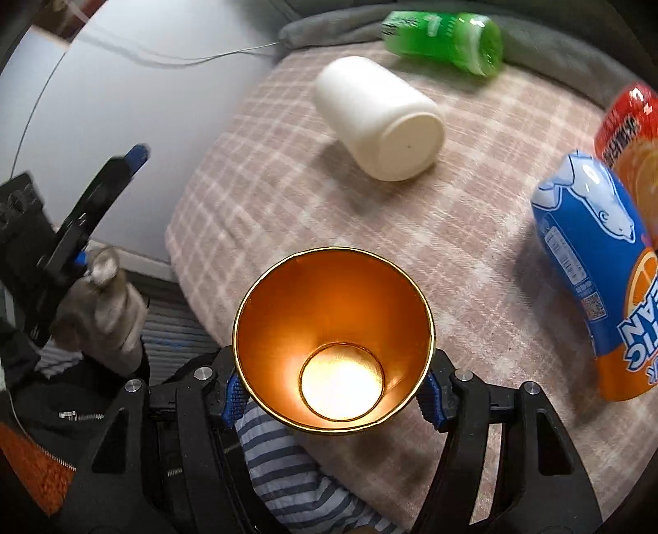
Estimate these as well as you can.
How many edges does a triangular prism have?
Nine edges
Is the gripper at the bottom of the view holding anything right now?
Yes, it is holding a round cup with a shiny gold inside between its two black jaws.
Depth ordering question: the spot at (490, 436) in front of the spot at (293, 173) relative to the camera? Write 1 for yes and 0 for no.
1
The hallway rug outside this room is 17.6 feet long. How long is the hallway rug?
The hallway rug is 17.6 feet long.
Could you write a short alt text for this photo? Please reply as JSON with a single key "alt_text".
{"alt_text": "Top-down view of a gripper and a gold-lined cup above a checked cloth surface with cans and bottles lying on it"}
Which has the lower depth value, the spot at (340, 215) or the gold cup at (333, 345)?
The gold cup at (333, 345)
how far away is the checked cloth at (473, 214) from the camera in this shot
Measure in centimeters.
About 14.3 cm
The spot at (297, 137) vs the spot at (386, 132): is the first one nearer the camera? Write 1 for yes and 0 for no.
0
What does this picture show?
A wrist or hand-held gripper camera looks down on a gold-lined cup between black jaws, with a white container, a green bottle and colourful drink cans lying on a pinkish checked cloth, and another black device and a gloved hand at the left.
